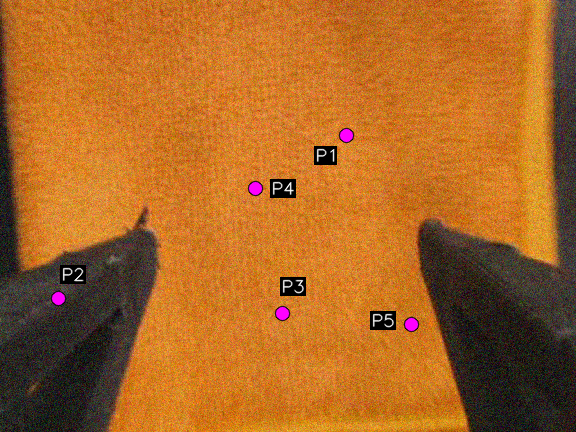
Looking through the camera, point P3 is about 19.1 cm away.
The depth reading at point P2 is 10.3 cm.
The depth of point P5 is 18.9 cm.
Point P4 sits 18.7 cm from the camera.
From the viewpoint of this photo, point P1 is 18.5 cm away.
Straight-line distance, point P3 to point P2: 9.4 cm.
